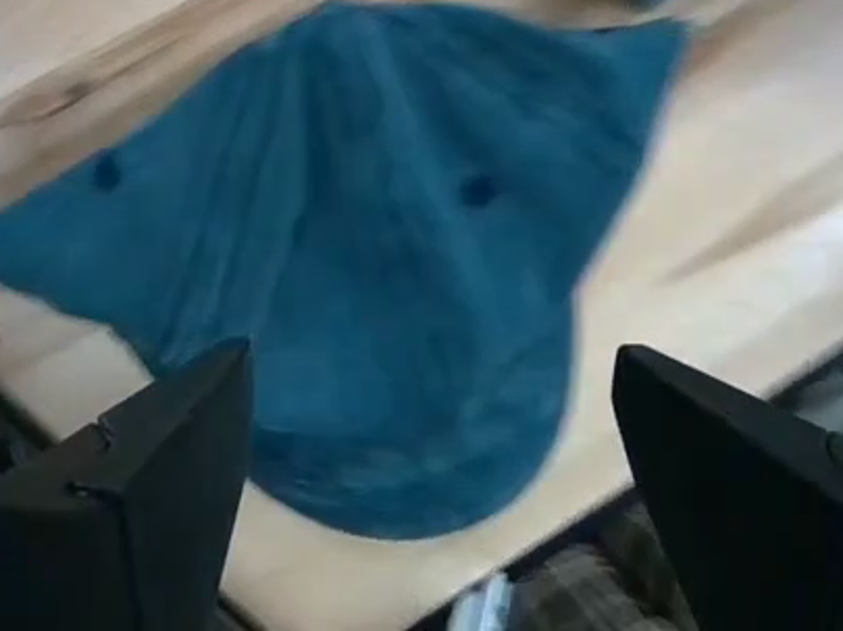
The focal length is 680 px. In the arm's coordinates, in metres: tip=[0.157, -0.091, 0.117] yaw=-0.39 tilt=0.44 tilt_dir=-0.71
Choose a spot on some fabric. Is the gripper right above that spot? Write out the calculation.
Fabric: at (354, 211)
Spot straight below the gripper: (281, 171)
Gap right in the picture ~ 0.020 m
Gap up in the picture ~ -0.014 m
Picture right, in the arm's axes = (cos(yaw), sin(yaw)) = (cos(-0.39), sin(-0.39)) = (0.925, -0.380)
Picture up, in the arm's axes = (-sin(yaw), cos(yaw)) = (0.380, 0.925)
Move = gap right * picture right + gap up * picture up = 0.020 * (0.925, -0.380) + (-0.014) * (0.380, 0.925) = (0.013, -0.021) m
New position = tip + move = (0.157, -0.091) + (0.013, -0.021) = (0.170, -0.112) m
Length of the move = sqrt(0.013**2 + (-0.021)**2) = 0.025 m
Lined up (within 0.02 m)? 0.025 >= 0.02, so no
